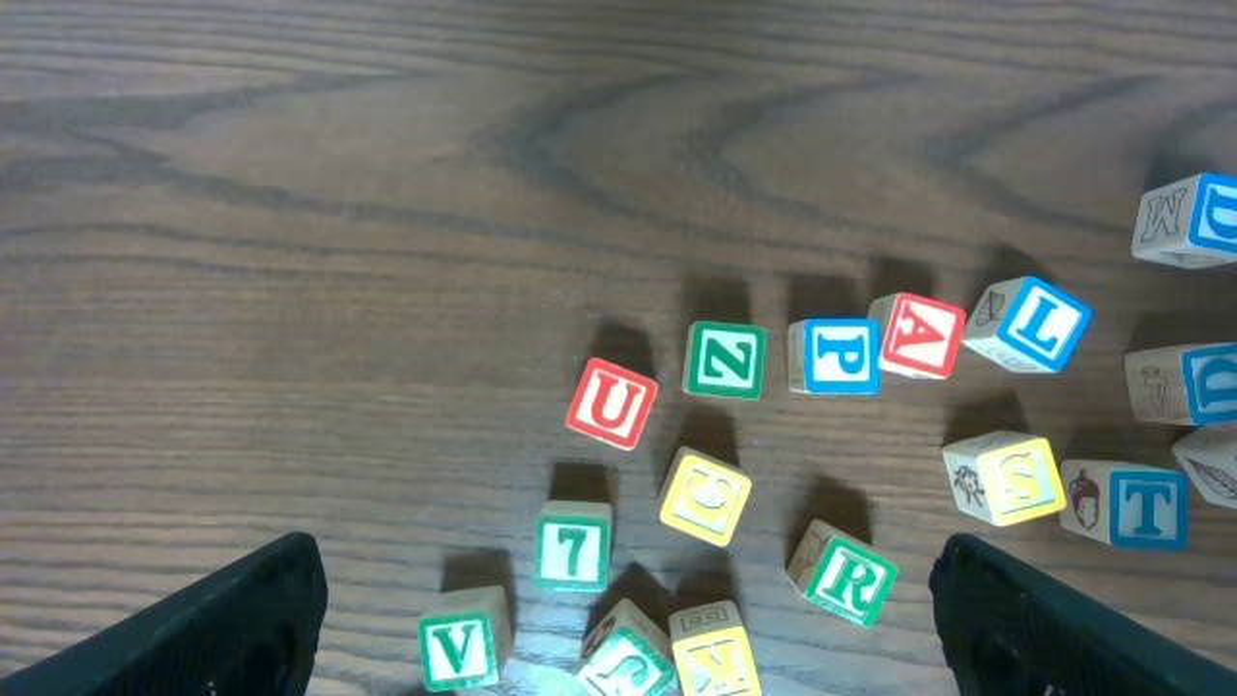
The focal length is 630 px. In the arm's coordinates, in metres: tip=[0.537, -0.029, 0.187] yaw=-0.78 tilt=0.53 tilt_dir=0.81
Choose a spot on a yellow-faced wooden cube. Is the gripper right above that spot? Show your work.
Yellow-faced wooden cube: at (706, 490)
Where the gripper would land: (623, 453)
Gap right in the picture ≈ 0.034 m
Gap up in the picture ≈ -0.011 m
Picture right, in the arm's axes = (cos(yaw), sin(yaw)) = (cos(-0.78), sin(-0.78)) = (0.711, -0.703)
Picture up, in the arm's axes = (-sin(yaw), cos(yaw)) = (0.703, 0.711)
Move = gap right × picture right + gap up × picture up = 0.034 × (0.711, -0.703) + (-0.011) × (0.703, 0.711) = (0.016, -0.032) m
New position = tip + move = (0.537, -0.029) + (0.016, -0.032) = (0.553, -0.061) m
Distance to move = √(0.016² + (-0.032)²) = 0.036 m
Lined up (within 0.02 m)? 0.036 ≥ 0.02, so no
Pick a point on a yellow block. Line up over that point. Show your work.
Yellow block: at (1019, 474)
Where the gripper would land: (623, 453)
Gap right in the picture ≈ 0.160 m
Gap up in the picture ≈ -0.004 m
Picture right, in the arm's axes = (cos(yaw), sin(yaw)) = (cos(-0.78), sin(-0.78)) = (0.711, -0.703)
Picture up, in the arm's axes = (-sin(yaw), cos(yaw)) = (0.703, 0.711)
Move = gap right × picture right + gap up × picture up = 0.160 × (0.711, -0.703) + (-0.004) × (0.703, 0.711) = (0.111, -0.115) m
New position = tip + move = (0.537, -0.029) + (0.111, -0.115) = (0.648, -0.144) m
Distance to move = √(0.111² + (-0.115)²) = 0.160 m
Lined up to begin with (within 0.02 m)? 0.160 ≥ 0.02, so no
